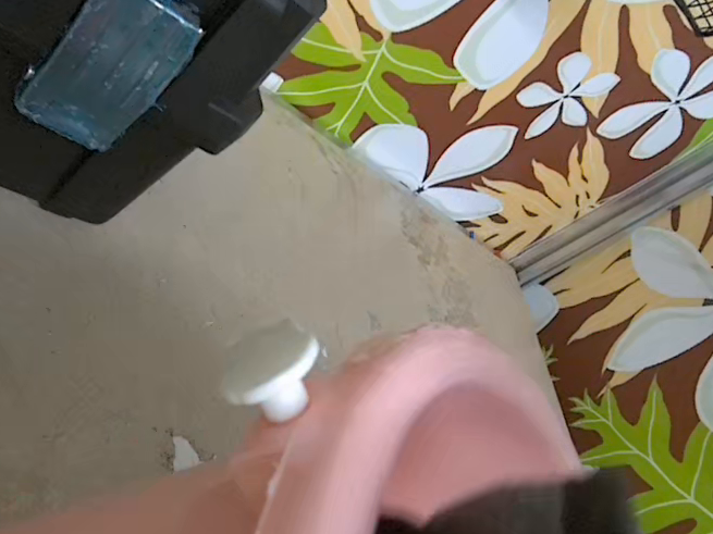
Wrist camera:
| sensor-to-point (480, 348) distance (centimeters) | 13 |
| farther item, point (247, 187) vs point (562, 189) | point (562, 189) |
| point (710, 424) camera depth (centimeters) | 81 |
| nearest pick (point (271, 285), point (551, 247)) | point (271, 285) |
